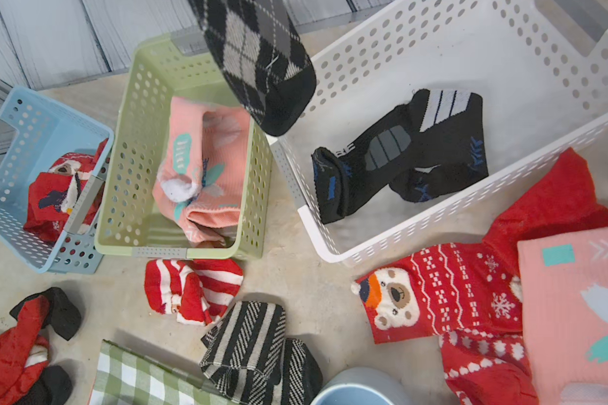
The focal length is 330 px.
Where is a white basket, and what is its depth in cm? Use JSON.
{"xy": [465, 32], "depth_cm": 38.7}
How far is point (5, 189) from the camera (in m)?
0.592
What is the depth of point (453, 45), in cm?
38.9
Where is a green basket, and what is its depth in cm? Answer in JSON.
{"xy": [135, 230], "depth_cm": 46.8}
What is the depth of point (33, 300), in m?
0.482
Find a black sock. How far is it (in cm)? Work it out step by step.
Position in the image: (425, 134)
Edge pixels: (314, 179), (482, 116)
Apparent size = sqrt((482 - 314)**2 + (179 - 116)**2) = 179 px
Actual size ~ 18.2 cm
Depth = focal length * actual size / apparent size = 330 * 18.2 / 179 = 33.6 cm
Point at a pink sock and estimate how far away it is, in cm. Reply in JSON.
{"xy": [579, 299], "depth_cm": 27.1}
